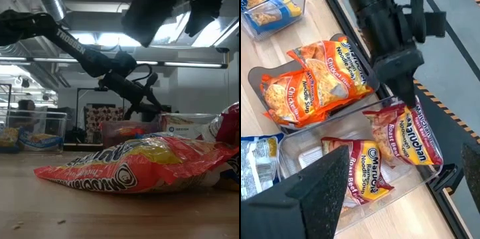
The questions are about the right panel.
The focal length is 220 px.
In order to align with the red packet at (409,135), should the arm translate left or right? Right
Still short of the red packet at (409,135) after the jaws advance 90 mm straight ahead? Yes
